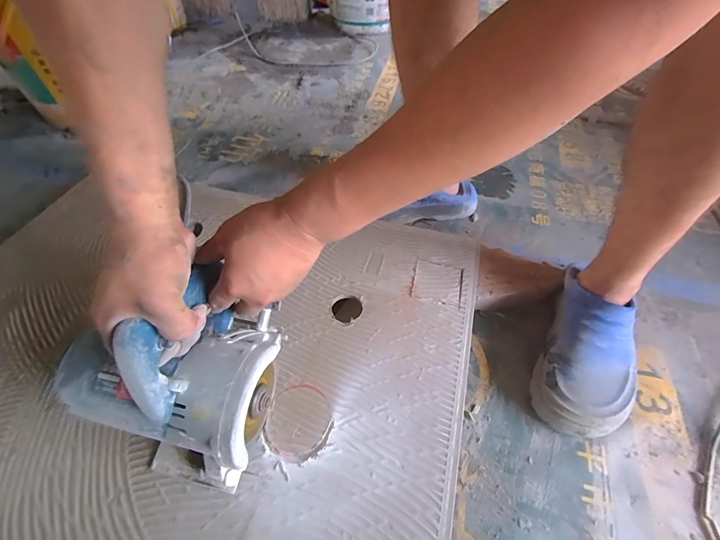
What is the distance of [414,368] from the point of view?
1.413 feet

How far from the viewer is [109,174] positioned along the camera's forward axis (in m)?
0.242

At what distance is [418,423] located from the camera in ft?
1.284

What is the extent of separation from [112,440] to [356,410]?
0.877 ft

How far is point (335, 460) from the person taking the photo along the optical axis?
36.8 cm

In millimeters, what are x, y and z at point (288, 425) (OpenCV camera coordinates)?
(-80, 175, 388)

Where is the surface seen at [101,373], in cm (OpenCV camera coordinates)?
(-24.1, 9.6, 32.0)

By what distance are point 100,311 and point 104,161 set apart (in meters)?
0.110

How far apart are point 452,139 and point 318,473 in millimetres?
344

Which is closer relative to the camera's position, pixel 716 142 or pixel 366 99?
pixel 716 142

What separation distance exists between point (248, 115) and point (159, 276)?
0.815 m

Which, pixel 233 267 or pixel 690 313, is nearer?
pixel 233 267

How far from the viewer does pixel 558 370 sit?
430 mm

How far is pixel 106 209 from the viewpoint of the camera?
1.993 ft

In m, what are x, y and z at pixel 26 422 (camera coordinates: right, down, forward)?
(-0.376, 0.172, 0.387)

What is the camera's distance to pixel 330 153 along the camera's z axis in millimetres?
814

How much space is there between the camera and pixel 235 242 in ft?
0.926

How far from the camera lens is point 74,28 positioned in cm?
21.5

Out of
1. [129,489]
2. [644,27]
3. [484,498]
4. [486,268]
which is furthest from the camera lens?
[486,268]

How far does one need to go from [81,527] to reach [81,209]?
50.0cm

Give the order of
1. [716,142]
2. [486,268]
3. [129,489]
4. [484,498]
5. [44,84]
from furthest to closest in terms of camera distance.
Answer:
[44,84] → [486,268] → [484,498] → [129,489] → [716,142]

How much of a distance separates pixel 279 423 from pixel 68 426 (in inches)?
9.13

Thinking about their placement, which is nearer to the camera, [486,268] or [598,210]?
[486,268]
